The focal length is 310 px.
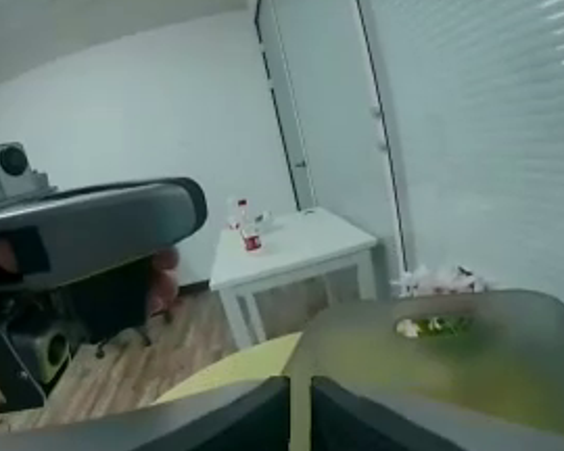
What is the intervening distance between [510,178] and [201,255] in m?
2.724

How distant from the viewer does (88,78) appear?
2450mm

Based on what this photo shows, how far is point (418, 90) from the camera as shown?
0.643 metres

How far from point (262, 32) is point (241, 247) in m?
1.957

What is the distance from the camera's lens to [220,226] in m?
2.876

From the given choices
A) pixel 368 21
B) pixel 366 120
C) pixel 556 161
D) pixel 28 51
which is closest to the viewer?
pixel 556 161

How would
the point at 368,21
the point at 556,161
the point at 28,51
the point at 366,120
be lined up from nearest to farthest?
1. the point at 556,161
2. the point at 368,21
3. the point at 366,120
4. the point at 28,51

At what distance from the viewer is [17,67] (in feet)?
7.610

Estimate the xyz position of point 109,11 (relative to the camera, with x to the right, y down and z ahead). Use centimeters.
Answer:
(-156.4, -191.5, 234.1)

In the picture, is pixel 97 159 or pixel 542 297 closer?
pixel 542 297

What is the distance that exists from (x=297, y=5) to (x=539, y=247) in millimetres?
1372

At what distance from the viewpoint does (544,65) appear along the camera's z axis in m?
0.318

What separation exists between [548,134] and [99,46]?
3.224m

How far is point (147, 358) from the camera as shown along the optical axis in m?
2.005

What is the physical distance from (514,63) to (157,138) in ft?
9.003

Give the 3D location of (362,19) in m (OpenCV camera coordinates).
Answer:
(0.216, -0.562, 0.758)

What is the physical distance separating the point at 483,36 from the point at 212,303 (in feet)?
8.530

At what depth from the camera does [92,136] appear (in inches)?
101.02

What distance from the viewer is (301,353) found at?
0.954ft

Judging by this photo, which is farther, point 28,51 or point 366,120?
point 28,51

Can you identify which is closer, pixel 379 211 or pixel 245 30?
pixel 379 211

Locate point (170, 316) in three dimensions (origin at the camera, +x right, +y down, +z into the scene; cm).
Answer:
(-94.0, 76.4, 254.8)

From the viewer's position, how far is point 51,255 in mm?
109
